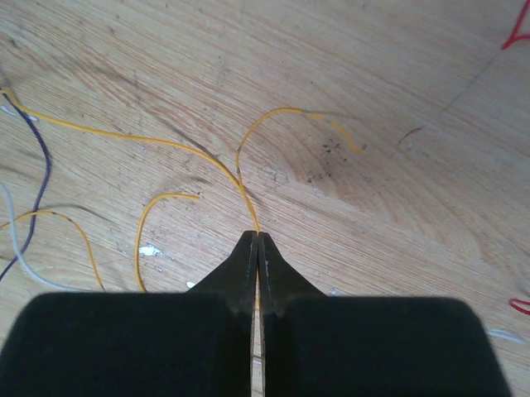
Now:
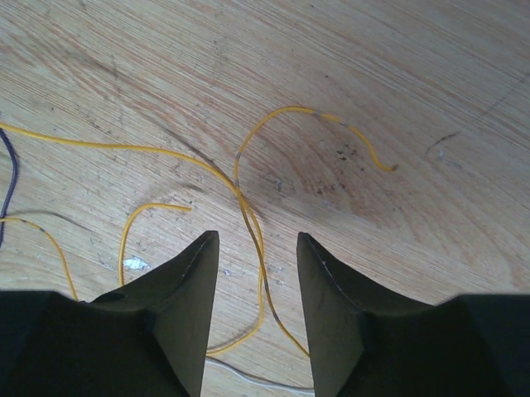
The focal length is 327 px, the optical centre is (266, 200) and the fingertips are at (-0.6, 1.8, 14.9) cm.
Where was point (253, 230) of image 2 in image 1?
[252, 216]
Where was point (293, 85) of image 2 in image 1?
[284, 91]
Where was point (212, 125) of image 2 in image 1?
[217, 125]
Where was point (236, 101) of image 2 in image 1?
[237, 105]
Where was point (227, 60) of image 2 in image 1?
[229, 71]
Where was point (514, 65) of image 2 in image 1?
[464, 70]
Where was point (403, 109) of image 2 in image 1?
[377, 108]
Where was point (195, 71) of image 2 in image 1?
[203, 81]
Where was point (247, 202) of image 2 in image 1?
[247, 191]
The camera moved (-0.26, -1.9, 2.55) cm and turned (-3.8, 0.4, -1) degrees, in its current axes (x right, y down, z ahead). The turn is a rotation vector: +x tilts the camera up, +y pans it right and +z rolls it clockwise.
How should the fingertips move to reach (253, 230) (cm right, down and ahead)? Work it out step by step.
Same point in image 1: (252, 216)
Lens distortion: small
Corrected for the turn = (252, 216) rotated by (3.8, -0.4, 1) degrees = (250, 194)
Disparity in y = 194 - 230 = -36 px
Pixels from centre = 194 - 200 = -6 px
Depth = (focal length * move down - pixels from centre * move ahead) / disparity = (327 * (-1.9) - (-6) * 2.55) / (-36) = (-621.3 - (-15.3)) / (-36) = -606 / (-36) = 16.8 cm
Right of the camera = (x - centre x) * depth / focal length = (253 - 266) * 16.8 / 327 = -0.7 cm
Down from the camera = (y - centre y) * depth / focal length = (230 - 200) * 16.8 / 327 = 1.5 cm
Offset = (right, down, depth) - fingertips = (-0.7, 1.5, 16.8) - (-0.6, 1.8, 14.9) = (-0.1, -0.3, 1.9) cm
Is that point where the fingertips would close? maybe
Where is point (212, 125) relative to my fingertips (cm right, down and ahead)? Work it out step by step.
Same point in image 1: (217, 125)
Lens distortion: small
Corrected for the turn = (217, 125) rotated by (3.8, -0.4, 1) degrees = (215, 101)
Disparity in y = 101 - 125 = -24 px
Pixels from centre = 101 - 200 = -99 px
Depth = (focal length * move down - pixels from centre * move ahead) / disparity = (327 * (-1.9) - (-99) * 2.55) / (-24) = (-621.3 - (-252.45)) / (-24) = -368.85 / (-24) = 15.4 cm
Right of the camera = (x - centre x) * depth / focal length = (212 - 266) * 15.4 / 327 = -2.5 cm
Down from the camera = (y - centre y) * depth / focal length = (125 - 200) * 15.4 / 327 = -3.5 cm
Offset = (right, down, depth) - fingertips = (-2.5, -3.5, 15.4) - (-0.6, 1.8, 14.9) = (-1.9, -5.3, 0.5) cm
Is that point where the fingertips would close? no
